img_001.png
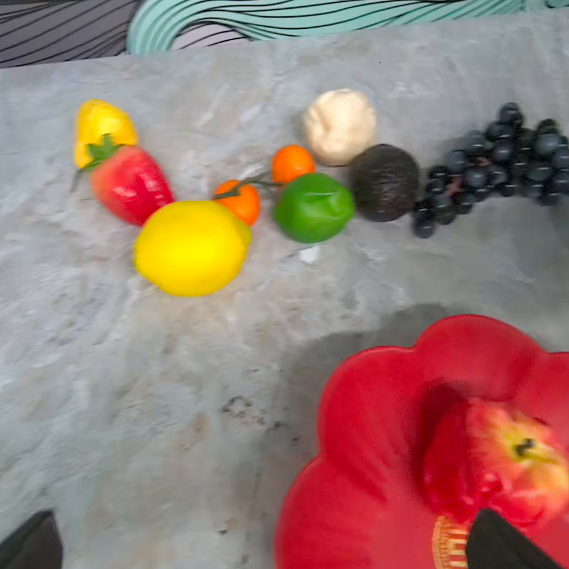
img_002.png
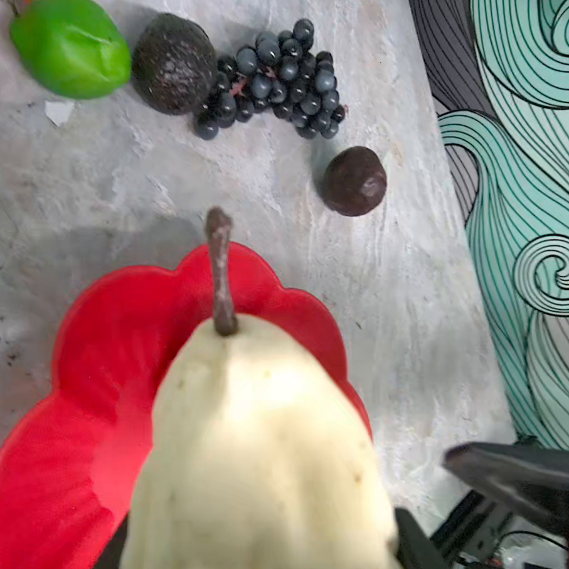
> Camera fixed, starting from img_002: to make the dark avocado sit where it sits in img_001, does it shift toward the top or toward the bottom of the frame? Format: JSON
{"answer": "toward the bottom"}
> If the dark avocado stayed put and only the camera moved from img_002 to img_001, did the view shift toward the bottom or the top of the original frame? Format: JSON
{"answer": "the top"}
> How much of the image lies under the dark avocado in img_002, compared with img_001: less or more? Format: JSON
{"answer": "more"}
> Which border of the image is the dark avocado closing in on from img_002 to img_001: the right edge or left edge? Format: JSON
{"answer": "right edge"}
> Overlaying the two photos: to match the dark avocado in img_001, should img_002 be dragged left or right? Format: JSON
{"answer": "right"}
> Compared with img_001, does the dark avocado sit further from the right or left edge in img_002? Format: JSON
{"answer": "right"}
